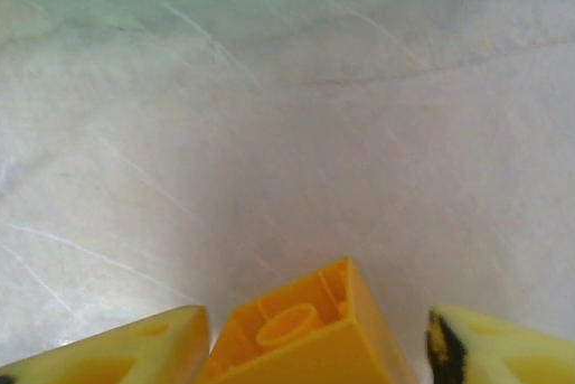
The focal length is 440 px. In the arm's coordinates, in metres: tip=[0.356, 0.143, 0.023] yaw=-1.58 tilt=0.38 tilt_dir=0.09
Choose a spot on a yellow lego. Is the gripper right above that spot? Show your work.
Yellow lego: pixel (305, 357)
Where the gripper would land: (318, 328)
Error right in the picture: about -0.002 m
Error up in the picture: about 0.005 m (measured in the arm's xy plane; from this camera angle, the point appears below the landing spot)
Picture right, in the arm's axes = (cos(yaw), sin(yaw)) = (cos(-1.58), sin(-1.58)) = (-0.009, -1.000)
Picture up, in the arm's axes = (-sin(yaw), cos(yaw)) = (1.000, -0.009)
Move = error right * picture right + error up * picture up = -0.002 * (-0.009, -1.000) + 0.005 * (1.000, -0.009) = (0.005, 0.002) m
Target = tip + move = (0.356, 0.143) + (0.005, 0.002) = (0.361, 0.145) m
Distance to move = sqrt(0.005^2 + 0.002^2) = 0.005 m
Lined up (within 0.02 m)? 0.005 < 0.02, so yes
